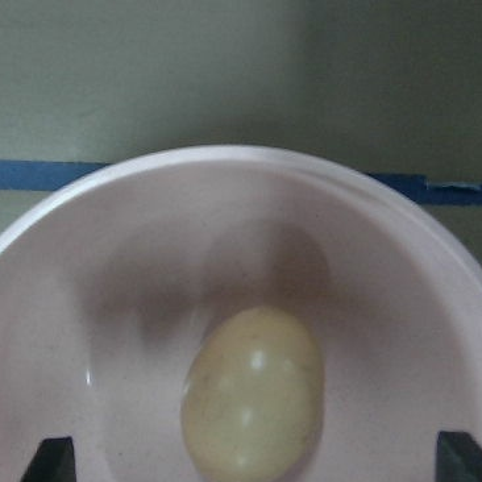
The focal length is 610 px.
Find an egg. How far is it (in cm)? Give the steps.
Pixel: (250, 415)
Edges: (183, 395), (322, 401)
Span in pixels = √((322 − 183)² + (401 − 395)²) = 139 px
Real span ≈ 4.3 cm
Depth = focal length × real span / span in pixels = 610 × 4.3 / 139 = 18.9 cm
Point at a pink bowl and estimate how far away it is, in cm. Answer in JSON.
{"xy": [70, 333], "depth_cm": 19.7}
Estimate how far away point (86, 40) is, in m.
0.197
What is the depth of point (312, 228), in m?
0.185
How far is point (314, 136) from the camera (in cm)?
20.2
